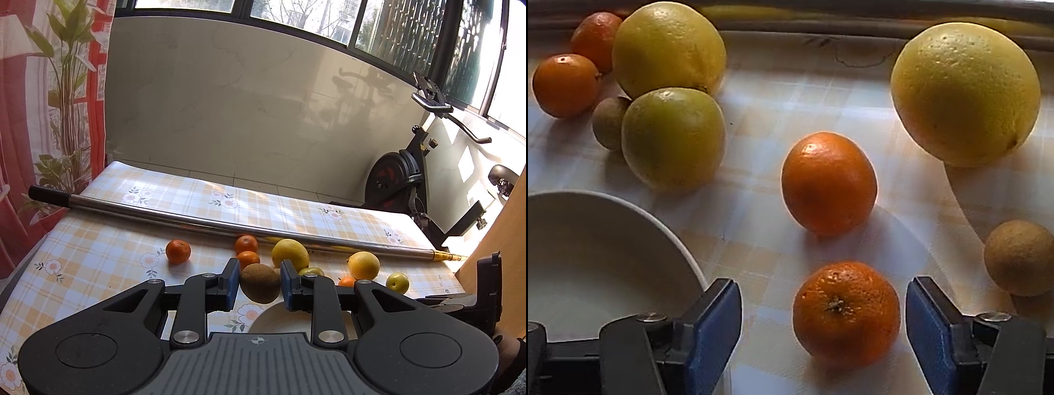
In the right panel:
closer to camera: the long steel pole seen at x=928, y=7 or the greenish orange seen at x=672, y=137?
The greenish orange is nearer.
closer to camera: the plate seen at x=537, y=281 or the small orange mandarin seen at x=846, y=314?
The small orange mandarin is nearer.
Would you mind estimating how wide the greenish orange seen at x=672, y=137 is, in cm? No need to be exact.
Somewhere near 5 centimetres.
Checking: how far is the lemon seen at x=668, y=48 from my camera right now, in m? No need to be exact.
I'd estimate 0.26 metres.
